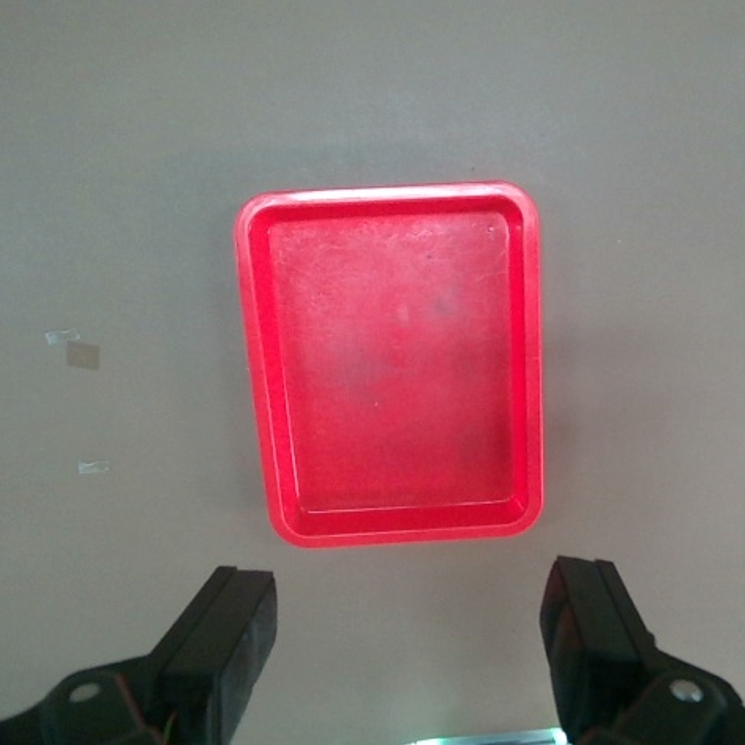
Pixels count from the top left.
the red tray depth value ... 22 inches
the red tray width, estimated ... 10 inches
